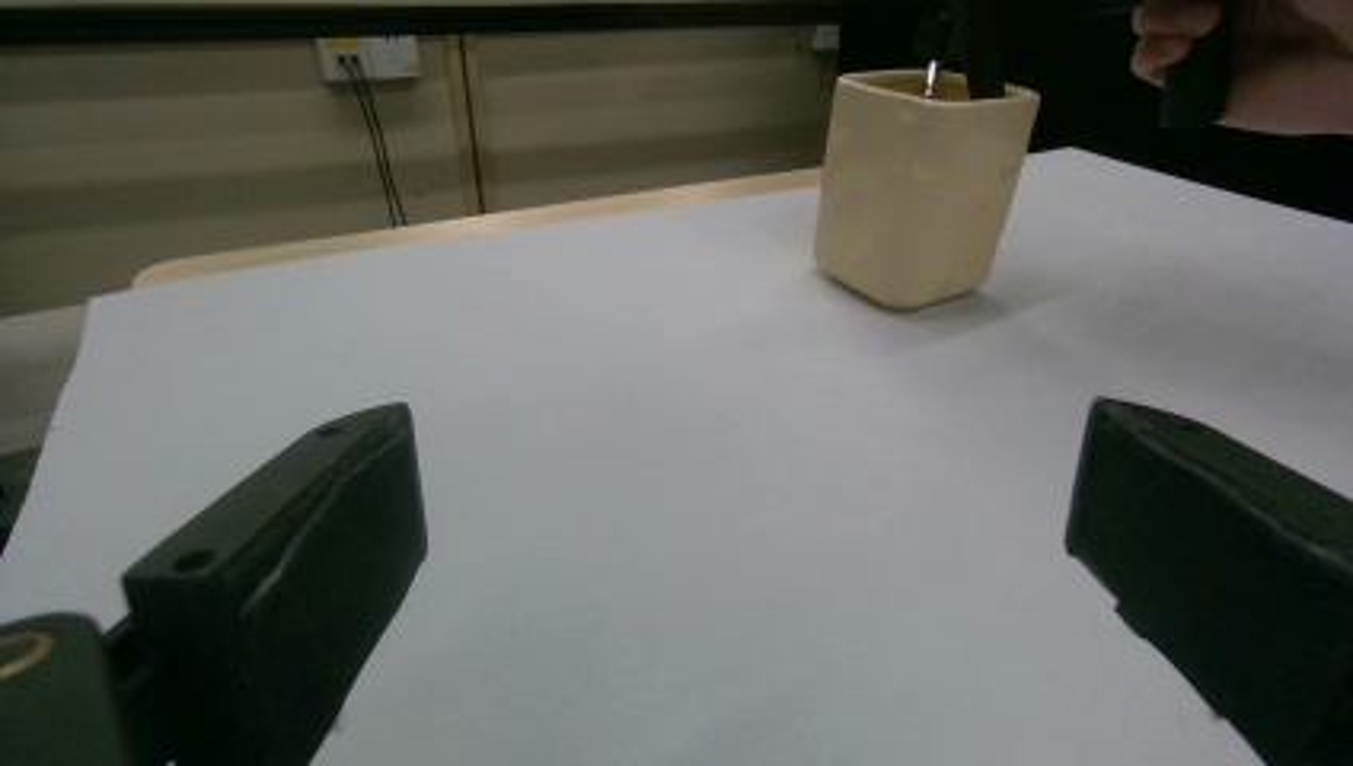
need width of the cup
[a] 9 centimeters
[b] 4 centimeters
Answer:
[a]
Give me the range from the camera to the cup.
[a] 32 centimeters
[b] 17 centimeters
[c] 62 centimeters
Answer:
[a]
